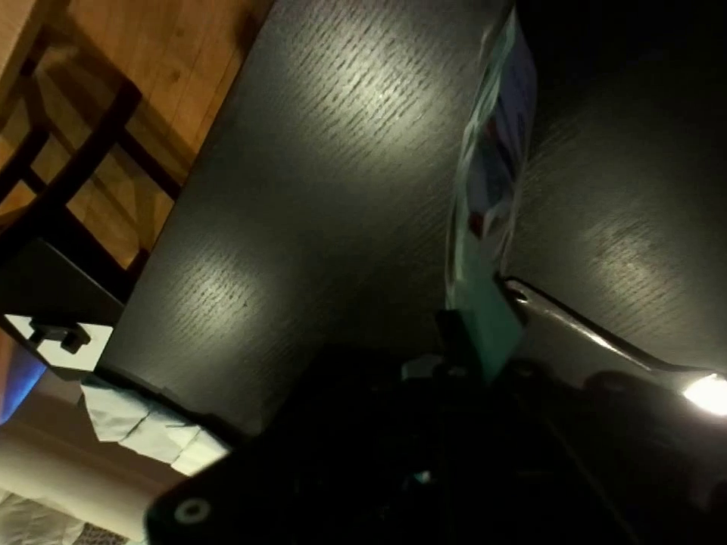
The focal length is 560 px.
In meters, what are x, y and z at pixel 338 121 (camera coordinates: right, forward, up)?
(-0.016, 0.341, 0.093)

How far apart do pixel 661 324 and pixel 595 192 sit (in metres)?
0.14

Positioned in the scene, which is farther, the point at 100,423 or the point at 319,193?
the point at 100,423

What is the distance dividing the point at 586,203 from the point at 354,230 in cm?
15.9

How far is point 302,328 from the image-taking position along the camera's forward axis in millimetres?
522

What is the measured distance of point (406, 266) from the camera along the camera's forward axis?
1.400ft

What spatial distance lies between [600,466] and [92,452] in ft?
5.57

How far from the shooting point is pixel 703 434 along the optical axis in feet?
0.34

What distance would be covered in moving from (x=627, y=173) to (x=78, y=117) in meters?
1.34

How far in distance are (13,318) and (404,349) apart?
3.357 ft

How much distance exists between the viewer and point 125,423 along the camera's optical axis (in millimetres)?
732

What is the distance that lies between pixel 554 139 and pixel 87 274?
93.3 centimetres

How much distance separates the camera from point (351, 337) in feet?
1.69

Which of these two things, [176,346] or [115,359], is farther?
[115,359]

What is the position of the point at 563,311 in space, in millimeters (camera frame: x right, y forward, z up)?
(151, 420, -30)

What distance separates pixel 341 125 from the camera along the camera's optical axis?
34.2cm

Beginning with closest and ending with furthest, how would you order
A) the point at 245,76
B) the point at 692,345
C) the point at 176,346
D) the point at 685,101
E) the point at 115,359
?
the point at 685,101 → the point at 245,76 → the point at 692,345 → the point at 176,346 → the point at 115,359

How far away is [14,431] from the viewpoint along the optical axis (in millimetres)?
1475

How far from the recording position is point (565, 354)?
467 mm

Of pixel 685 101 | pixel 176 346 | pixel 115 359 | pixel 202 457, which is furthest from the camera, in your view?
pixel 202 457

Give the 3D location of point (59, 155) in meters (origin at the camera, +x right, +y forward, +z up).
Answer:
(-0.778, 1.426, 0.300)

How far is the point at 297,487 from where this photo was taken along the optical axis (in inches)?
3.63

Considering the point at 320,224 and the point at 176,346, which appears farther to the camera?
the point at 176,346
